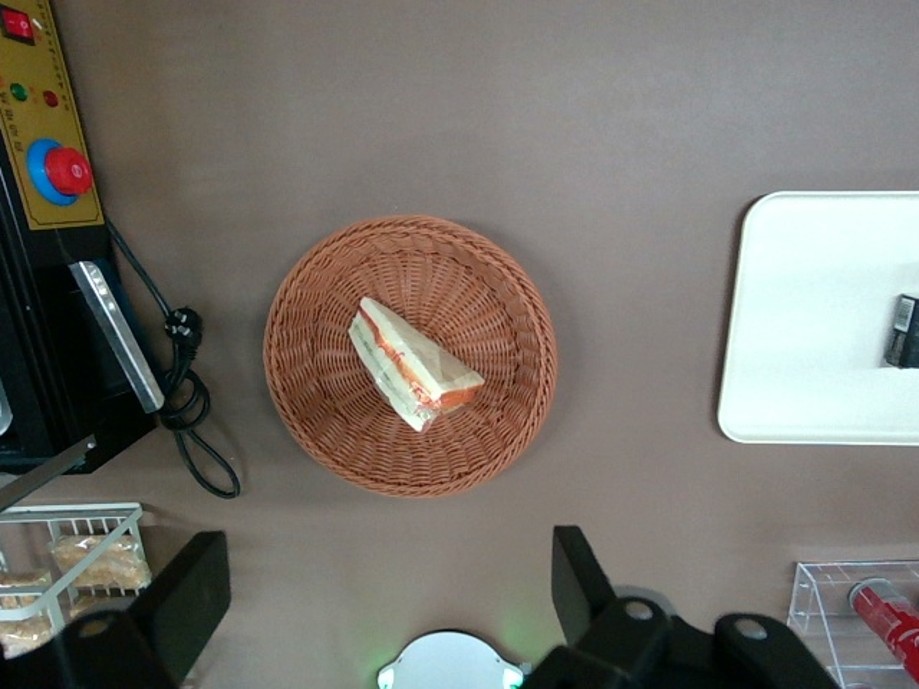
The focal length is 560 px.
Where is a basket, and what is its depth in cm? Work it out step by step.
Location: (309, 372)
Endpoints: (263, 355), (556, 355)
Size in the image = 556 - 263 = 293 px
Real size ≈ 29.0 cm
Depth = focal length · real size / size in the image = 560 · 29.0 / 293 = 55.4 cm
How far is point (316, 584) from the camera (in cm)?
69.9
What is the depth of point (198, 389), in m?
0.621
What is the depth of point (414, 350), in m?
0.510
